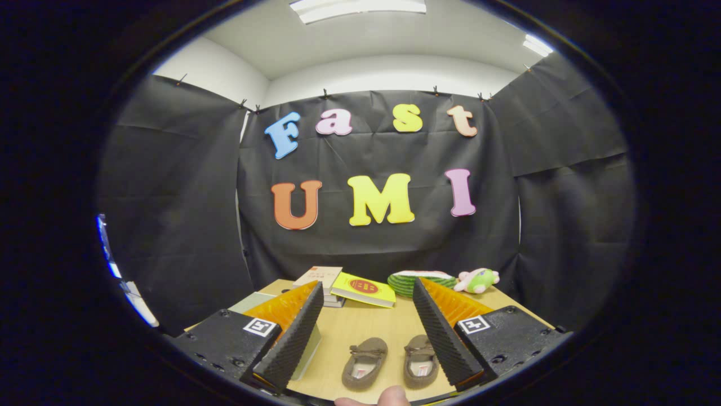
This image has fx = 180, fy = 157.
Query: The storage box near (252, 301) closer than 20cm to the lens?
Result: No
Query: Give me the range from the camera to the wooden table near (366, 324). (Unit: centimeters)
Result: 50.2
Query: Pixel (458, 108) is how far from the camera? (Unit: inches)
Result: 36.0
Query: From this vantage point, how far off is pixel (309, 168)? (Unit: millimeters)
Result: 983
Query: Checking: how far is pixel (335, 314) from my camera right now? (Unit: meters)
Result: 0.562
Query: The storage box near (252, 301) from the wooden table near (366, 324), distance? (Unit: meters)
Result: 0.370
